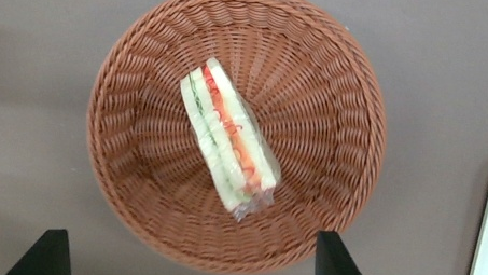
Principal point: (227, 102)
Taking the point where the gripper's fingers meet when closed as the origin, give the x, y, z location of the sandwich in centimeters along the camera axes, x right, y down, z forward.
1.5, -1.8, 20.1

